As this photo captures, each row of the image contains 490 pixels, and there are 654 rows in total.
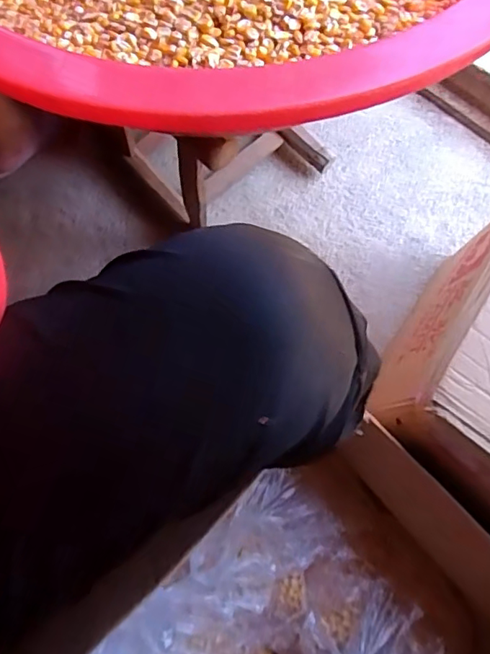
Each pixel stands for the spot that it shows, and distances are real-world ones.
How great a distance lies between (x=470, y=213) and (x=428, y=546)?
18.66 inches

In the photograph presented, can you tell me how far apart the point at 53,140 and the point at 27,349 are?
576mm

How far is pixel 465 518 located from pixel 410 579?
0.207 m

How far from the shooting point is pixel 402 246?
80.8 centimetres

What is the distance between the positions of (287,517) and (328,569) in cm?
9.8

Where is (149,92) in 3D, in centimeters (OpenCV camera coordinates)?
(-5.7, -14.0, 29.2)

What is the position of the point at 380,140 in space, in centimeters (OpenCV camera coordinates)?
(22.2, -31.4, 84.1)

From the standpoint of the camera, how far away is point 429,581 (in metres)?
0.671

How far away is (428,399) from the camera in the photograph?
45.7 centimetres

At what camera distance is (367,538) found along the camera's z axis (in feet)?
2.255

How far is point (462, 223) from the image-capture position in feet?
2.674

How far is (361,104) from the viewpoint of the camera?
30.8 centimetres

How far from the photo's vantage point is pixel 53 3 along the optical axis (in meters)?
0.425

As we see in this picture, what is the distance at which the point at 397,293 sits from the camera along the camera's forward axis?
79.4 cm

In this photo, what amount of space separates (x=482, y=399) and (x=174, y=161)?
1.819 ft

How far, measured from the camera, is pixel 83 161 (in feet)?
2.555

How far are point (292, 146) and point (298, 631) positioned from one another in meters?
0.609

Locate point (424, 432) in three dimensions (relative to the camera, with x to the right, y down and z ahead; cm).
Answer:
(15.5, 8.2, 50.2)
